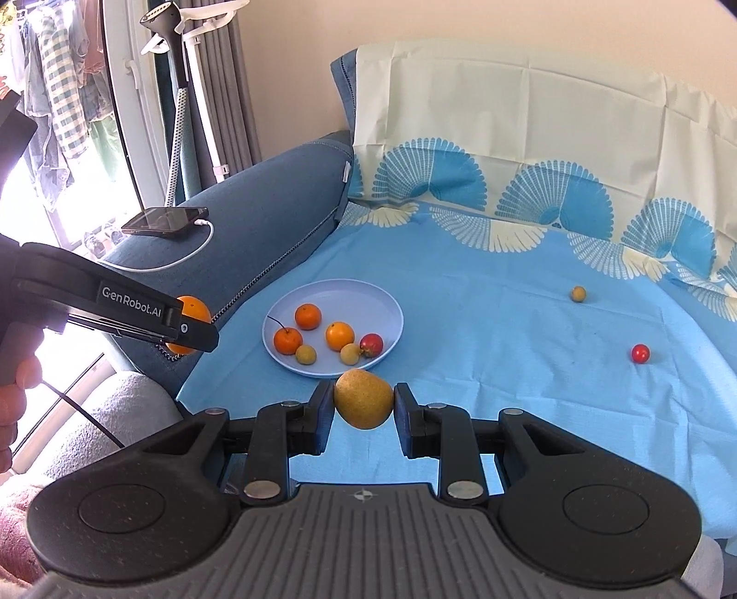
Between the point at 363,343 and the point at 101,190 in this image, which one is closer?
the point at 363,343

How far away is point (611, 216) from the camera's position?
590 millimetres

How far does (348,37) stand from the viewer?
754mm

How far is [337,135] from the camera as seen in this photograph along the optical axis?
0.880 meters

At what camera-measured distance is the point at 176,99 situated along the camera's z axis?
27.49 inches

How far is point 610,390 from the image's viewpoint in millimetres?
366

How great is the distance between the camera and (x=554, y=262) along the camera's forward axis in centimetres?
59.4

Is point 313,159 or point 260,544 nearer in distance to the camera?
point 260,544

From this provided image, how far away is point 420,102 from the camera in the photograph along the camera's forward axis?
656mm

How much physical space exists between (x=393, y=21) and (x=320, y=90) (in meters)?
0.322

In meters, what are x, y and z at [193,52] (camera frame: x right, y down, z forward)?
(-0.455, -0.683, 0.638)

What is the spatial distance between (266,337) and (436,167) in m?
0.518

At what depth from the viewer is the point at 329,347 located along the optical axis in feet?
1.533

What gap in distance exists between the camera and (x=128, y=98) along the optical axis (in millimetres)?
799

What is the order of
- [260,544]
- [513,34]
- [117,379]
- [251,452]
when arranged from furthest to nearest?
[513,34] > [117,379] > [251,452] > [260,544]

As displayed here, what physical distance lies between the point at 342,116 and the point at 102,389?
950 mm

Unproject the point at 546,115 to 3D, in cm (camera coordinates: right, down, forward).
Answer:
(37.9, -40.3, 56.1)

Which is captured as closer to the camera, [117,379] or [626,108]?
[117,379]

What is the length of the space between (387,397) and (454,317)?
402 mm

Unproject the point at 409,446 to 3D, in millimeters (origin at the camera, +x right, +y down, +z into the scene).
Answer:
(13, 40, 94)

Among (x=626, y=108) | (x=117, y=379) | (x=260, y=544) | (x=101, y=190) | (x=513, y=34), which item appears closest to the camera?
(x=260, y=544)

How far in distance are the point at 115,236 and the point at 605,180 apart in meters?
2.761

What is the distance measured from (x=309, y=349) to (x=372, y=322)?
0.104 m
